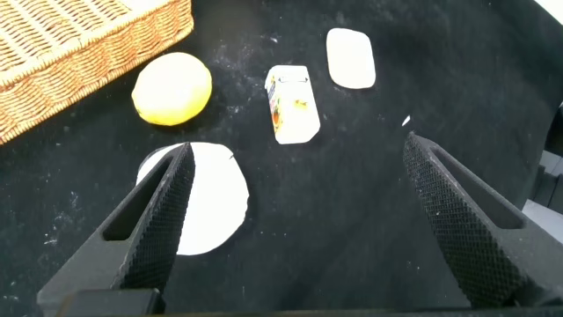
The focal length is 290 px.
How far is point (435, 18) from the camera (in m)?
0.483
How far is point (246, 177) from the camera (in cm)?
30.5
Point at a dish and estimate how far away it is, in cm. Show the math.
Pixel: (215, 198)
Edge pixels: (209, 250), (222, 146)
Size in pixels = sqrt((222 - 209)**2 + (250 - 146)**2) = 105 px
True size ~ 10.1 cm
Depth = focal length * true size / size in pixels = 290 * 10.1 / 105 = 27.9 cm
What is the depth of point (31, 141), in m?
0.265
